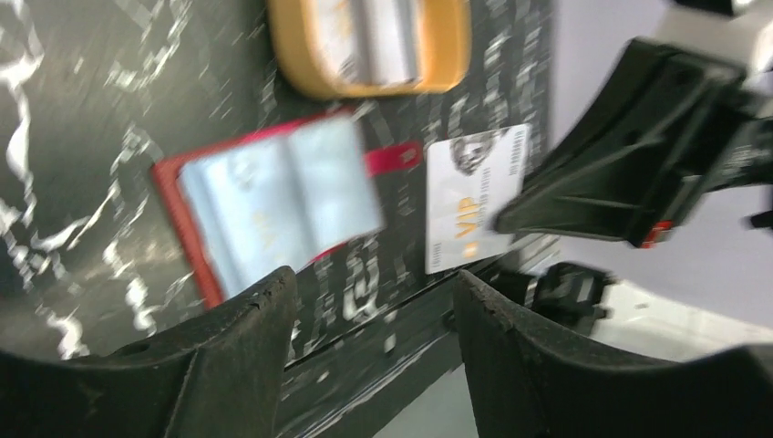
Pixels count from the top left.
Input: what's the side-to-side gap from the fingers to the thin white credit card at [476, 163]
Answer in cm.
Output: 5.0 centimetres to the right
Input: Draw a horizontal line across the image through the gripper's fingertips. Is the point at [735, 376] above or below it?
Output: below
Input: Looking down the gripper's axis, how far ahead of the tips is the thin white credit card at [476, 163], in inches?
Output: 2.6 inches
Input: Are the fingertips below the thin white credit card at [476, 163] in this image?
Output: yes
